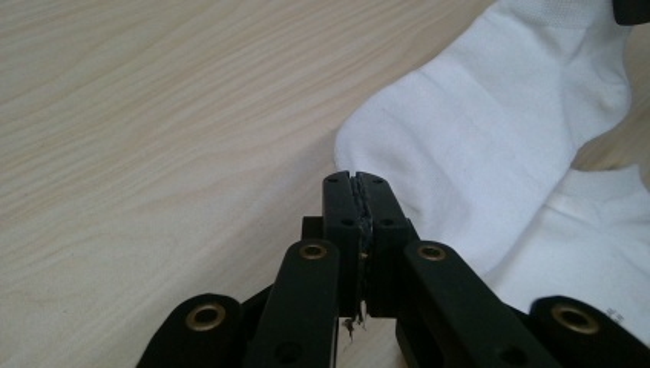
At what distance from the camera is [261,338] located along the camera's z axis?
0.167ft

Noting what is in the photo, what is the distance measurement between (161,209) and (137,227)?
0.51 inches

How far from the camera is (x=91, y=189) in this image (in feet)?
0.51

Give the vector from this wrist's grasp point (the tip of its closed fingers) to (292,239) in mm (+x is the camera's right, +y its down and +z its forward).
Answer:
(-25, 19, 43)

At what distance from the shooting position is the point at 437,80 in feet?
0.54

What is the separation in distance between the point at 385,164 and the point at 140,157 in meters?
0.12

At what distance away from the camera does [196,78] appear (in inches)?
7.56

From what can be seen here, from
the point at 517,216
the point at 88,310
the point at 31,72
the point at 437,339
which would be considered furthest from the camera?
the point at 31,72

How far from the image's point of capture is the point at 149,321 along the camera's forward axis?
13.5 centimetres

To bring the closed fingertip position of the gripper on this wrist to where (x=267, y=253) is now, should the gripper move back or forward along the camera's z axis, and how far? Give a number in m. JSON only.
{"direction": "forward", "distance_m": 0.039}

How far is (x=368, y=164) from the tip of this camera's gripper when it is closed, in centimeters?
2.7

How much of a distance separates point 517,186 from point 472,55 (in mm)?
68

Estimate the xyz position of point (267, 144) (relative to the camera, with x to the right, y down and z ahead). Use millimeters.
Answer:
(-31, -21, 178)

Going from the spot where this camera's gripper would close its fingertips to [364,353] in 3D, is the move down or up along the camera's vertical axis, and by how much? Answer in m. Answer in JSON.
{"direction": "down", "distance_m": 0.063}

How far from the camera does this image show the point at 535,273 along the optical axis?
16.1cm

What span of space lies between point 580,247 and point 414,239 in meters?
0.14

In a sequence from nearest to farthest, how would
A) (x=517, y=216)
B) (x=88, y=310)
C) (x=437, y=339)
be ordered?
(x=437, y=339) → (x=88, y=310) → (x=517, y=216)

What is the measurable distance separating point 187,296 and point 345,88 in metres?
0.14

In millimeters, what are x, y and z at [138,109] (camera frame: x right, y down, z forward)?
(-101, -40, 179)

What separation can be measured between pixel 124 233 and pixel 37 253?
0.114 ft

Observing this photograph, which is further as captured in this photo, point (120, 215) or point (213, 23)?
point (213, 23)

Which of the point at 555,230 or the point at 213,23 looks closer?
the point at 555,230

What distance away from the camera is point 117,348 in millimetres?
130

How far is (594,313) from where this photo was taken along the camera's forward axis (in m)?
0.06

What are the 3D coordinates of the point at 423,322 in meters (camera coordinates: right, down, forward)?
(0.021, 0.029, 0.069)

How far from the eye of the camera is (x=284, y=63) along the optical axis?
0.671 ft

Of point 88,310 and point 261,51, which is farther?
point 261,51
